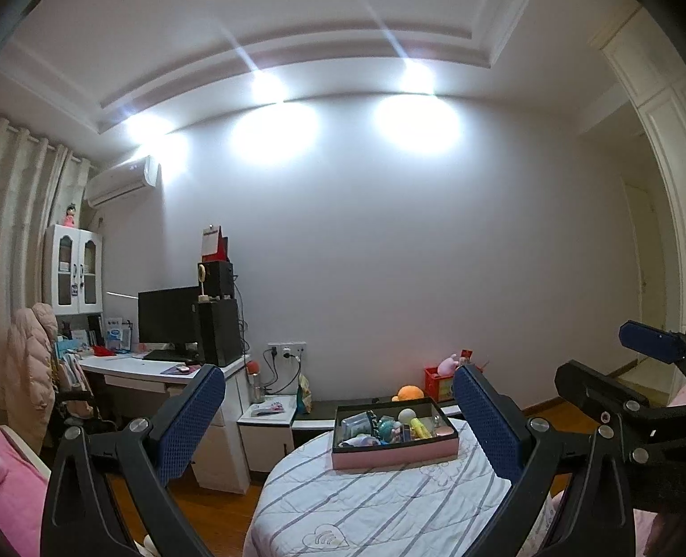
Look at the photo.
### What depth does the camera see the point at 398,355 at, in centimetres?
164.3 centimetres

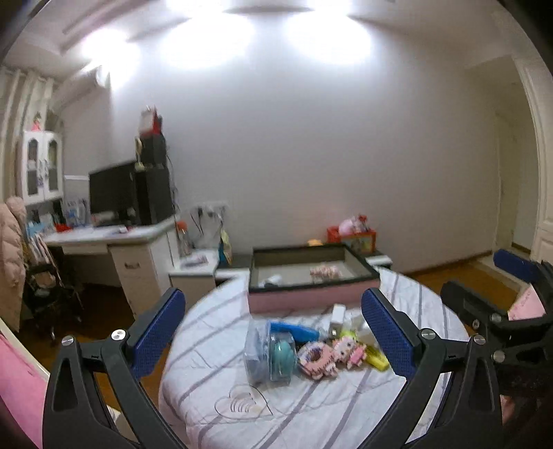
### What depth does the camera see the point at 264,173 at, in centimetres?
146.7 centimetres

